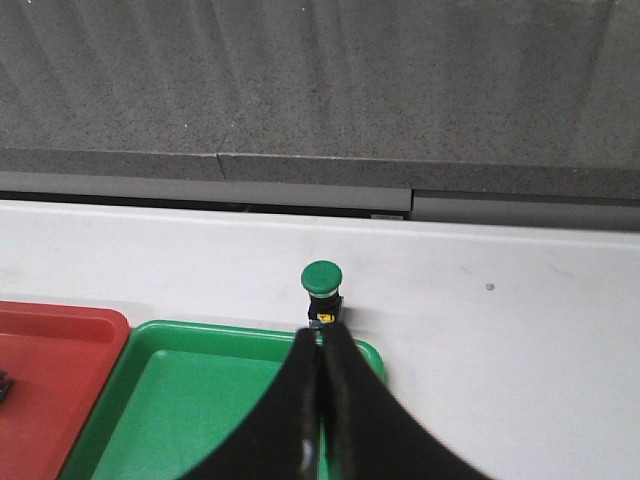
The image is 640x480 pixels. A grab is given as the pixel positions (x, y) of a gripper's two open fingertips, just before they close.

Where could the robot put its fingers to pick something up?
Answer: [[293, 300], [354, 292]]

